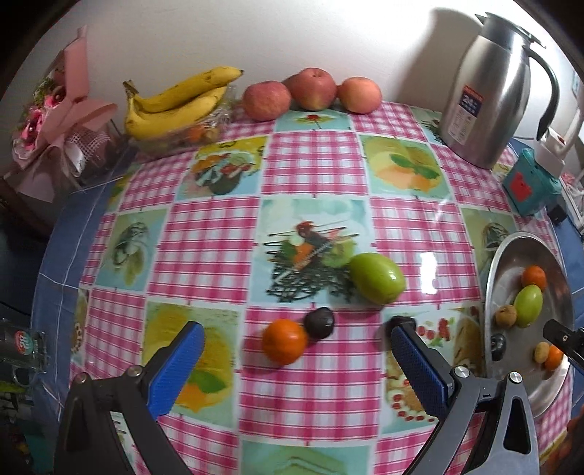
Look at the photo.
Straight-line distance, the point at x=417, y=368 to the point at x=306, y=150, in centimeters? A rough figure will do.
Going straight from the point at x=417, y=368 to the point at x=306, y=150 covers 28 cm.

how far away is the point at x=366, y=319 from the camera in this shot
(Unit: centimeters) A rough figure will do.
The depth of the point at x=366, y=319 is 19 cm.

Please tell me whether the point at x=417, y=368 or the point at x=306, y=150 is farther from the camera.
Of the point at x=417, y=368 and the point at x=306, y=150, the more distant from the viewpoint is the point at x=306, y=150.

